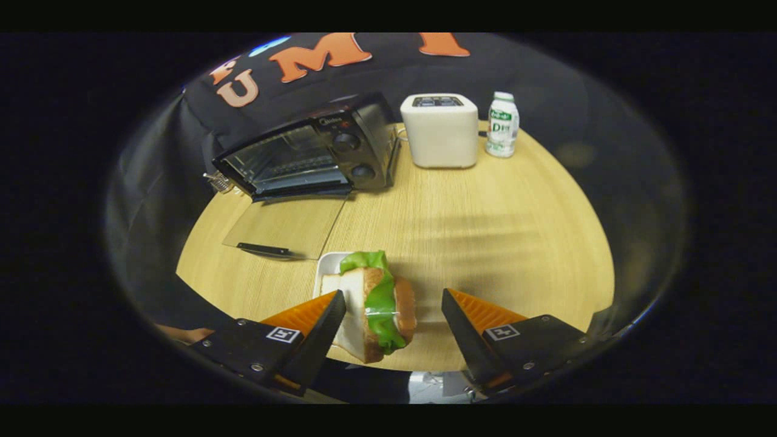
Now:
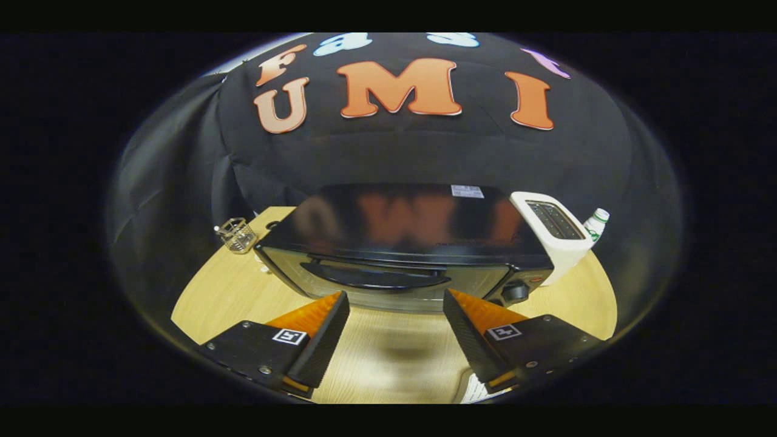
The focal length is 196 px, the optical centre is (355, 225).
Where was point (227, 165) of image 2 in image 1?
[212, 139]
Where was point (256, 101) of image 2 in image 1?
[218, 92]
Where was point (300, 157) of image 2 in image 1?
[261, 117]
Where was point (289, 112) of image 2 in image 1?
[245, 91]
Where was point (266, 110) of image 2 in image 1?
[229, 94]
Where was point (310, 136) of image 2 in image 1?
[267, 100]
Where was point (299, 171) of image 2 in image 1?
[264, 127]
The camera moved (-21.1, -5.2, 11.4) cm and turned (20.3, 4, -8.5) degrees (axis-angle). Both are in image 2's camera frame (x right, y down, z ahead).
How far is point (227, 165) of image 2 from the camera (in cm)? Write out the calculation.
Same point in image 1: (212, 139)
Lens distortion: too large to triangulate
Depth by eye ≈ 70.9 cm
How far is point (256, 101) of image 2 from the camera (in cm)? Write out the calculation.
Same point in image 1: (218, 92)
Lens distortion: too large to triangulate
Depth by eye ≈ 49.6 cm
